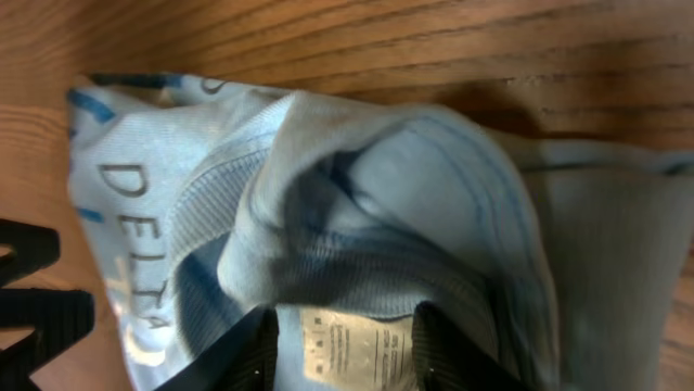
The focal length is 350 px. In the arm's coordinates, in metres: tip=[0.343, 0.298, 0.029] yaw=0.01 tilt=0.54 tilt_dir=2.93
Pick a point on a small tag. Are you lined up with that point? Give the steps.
Small tag: pixel (358, 348)
Going straight down, the gripper lands at: (351, 314)
Gap right in the image ≈ 0.001 m
Gap up in the image ≈ -0.014 m
Image right, in the arm's axes = (cos(yaw), sin(yaw)) = (cos(0.01), sin(0.01)) = (1.000, 0.010)
Image up, in the arm's axes = (-sin(yaw), cos(yaw)) = (-0.010, 1.000)
Move = gap right × image right + gap up × image up = 0.001 × (1.000, 0.010) + (-0.014) × (-0.010, 1.000) = (0.001, -0.014) m
Goal = tip + move = (0.343, 0.298) + (0.001, -0.014) = (0.344, 0.284) m
Distance to move = √(0.001² + (-0.014)²) = 0.014 m
Lined up (within 0.02 m)? 0.014 < 0.02, so yes
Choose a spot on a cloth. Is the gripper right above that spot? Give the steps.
Cloth: pixel (293, 200)
Going straight down, the gripper lands at: (351, 314)
Gap right in the image ≈ -0.015 m
Gap up in the image ≈ 0.033 m
Image right, in the arm's axes = (cos(yaw), sin(yaw)) = (cos(0.01), sin(0.01)) = (1.000, 0.010)
Image up, in the arm's axes = (-sin(yaw), cos(yaw)) = (-0.010, 1.000)
Move = gap right × image right + gap up × image up = -0.015 × (1.000, 0.010) + 0.033 × (-0.010, 1.000) = (-0.015, 0.033) m
Goal = tip + move = (0.343, 0.298) + (-0.015, 0.033) = (0.328, 0.331) m
Distance to move = √((-0.015)² + 0.033²) = 0.036 m
Lined up (within 0.02 m)? 0.036 ≥ 0.02, so no
